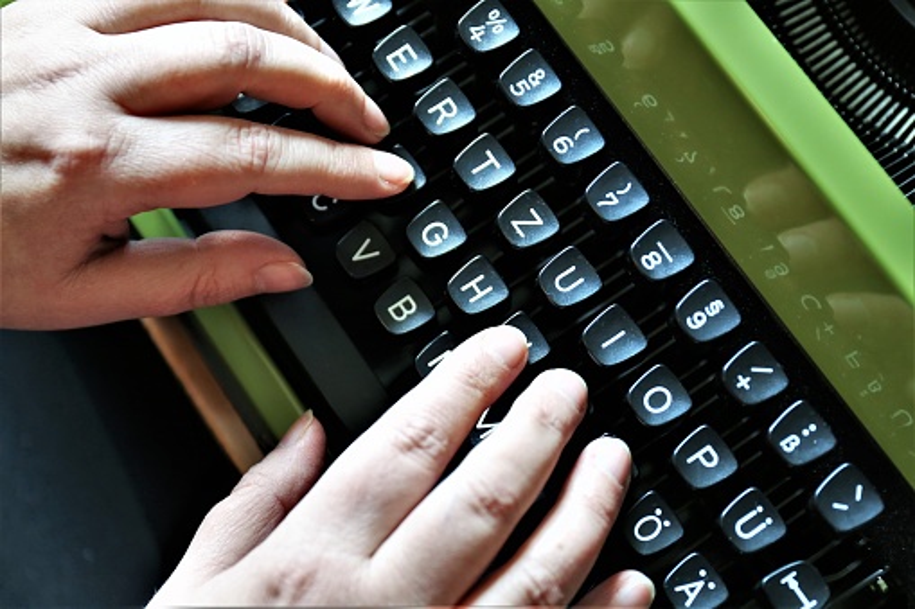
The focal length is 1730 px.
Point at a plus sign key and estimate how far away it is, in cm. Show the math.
Location: (754, 374)
Endpoints: (721, 374), (786, 376)
Size in the image = √((786 - 721)² + (376 - 374)²) = 65 px
Physical size ≈ 1.6 cm
Distance from the camera = focal length × physical size / size in the image = 1730 × 1.6 / 65 = 42.6 cm
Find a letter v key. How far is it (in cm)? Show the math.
Location: (364, 252)
Endpoints: (337, 252), (392, 250)
Size in the image = √((392 - 337)² + (252 - 250)²) = 55 px
Physical size ≈ 1.4 cm
Distance from the camera = focal length × physical size / size in the image = 1730 × 1.4 / 55 = 44.0 cm
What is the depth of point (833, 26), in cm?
45.5
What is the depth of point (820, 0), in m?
0.455
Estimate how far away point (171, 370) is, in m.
0.497
